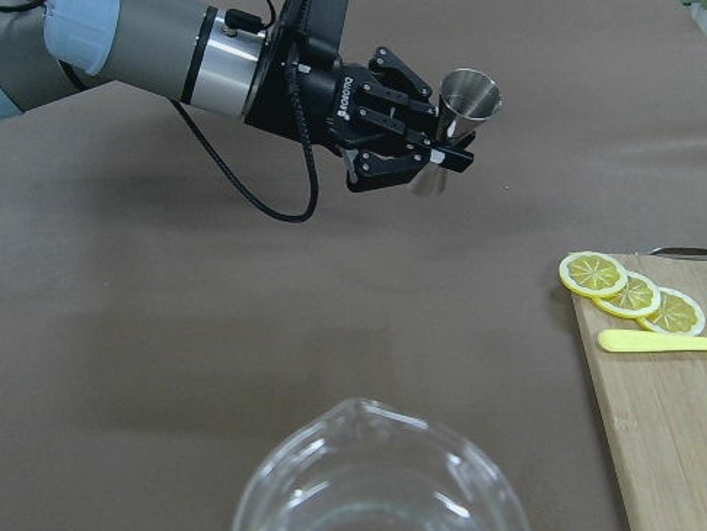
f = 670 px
Can you see whether pixel (346, 311) or pixel (500, 482) is farther from the camera?
Pixel (346, 311)
Need depth of pixel (627, 260) from the camera.
649 millimeters
Depth reading at pixel (420, 24)?
1019 millimeters
Depth ordering question: pixel (688, 301) in front of pixel (194, 76) relative to the camera?
No
From the camera, how far is pixel (394, 164)?
553 millimeters
